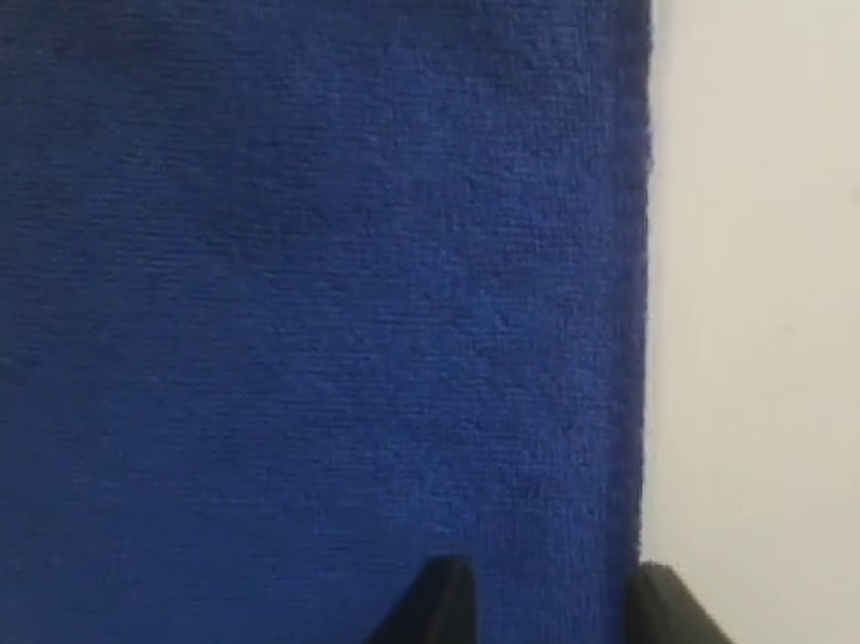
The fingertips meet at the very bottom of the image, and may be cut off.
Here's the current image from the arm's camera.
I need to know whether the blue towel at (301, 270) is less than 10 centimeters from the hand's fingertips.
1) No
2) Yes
2
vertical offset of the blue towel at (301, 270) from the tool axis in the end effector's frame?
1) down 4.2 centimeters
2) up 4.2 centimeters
2
